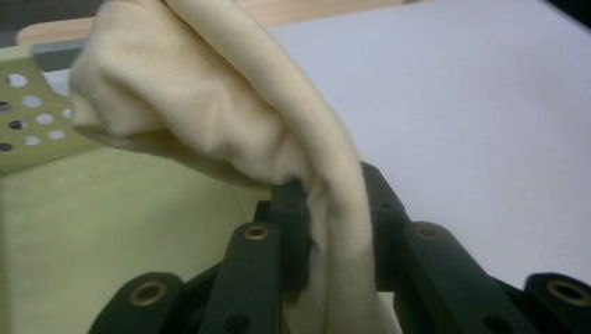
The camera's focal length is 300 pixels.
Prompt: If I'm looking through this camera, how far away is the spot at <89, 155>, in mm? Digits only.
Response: 232

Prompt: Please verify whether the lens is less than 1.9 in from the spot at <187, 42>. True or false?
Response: false

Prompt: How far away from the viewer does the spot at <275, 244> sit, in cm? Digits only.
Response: 6.8

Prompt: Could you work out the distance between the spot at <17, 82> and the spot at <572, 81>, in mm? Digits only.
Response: 617

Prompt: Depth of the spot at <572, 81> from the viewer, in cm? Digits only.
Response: 42.9

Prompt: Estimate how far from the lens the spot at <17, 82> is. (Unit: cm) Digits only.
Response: 17.8

